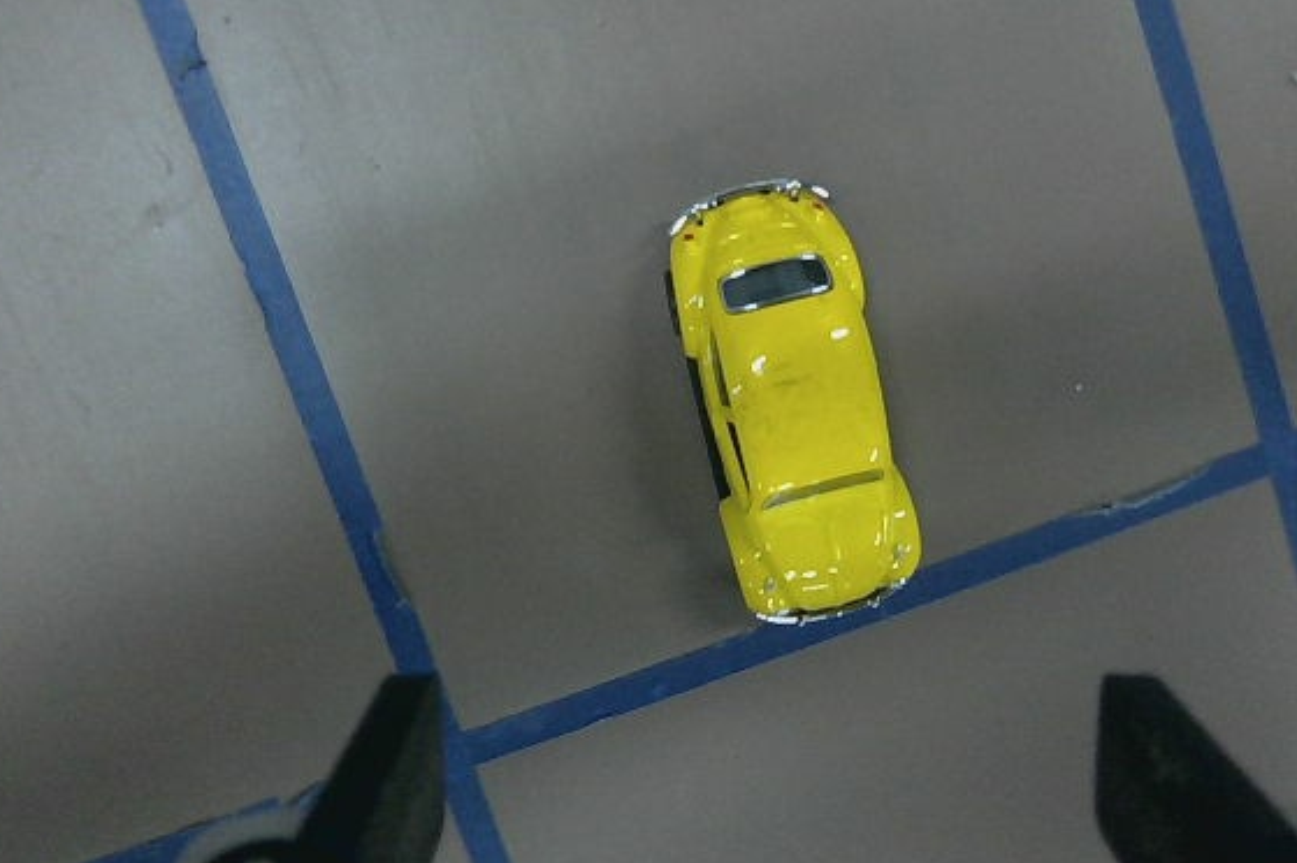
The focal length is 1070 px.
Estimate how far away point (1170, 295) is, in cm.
28.7
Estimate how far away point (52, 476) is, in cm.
27.2
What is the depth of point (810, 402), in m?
0.250
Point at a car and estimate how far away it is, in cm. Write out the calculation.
Position in the image: (766, 288)
Opposite edges: (740, 185), (844, 611)
Span in pixels = sqrt((844 - 740)^2 + (611 - 185)^2) = 439 px
Actual span: about 11.0 cm
Distance from the camera = focal length * actual span / span in pixels = 1070 * 11.0 / 439 = 26.8 cm
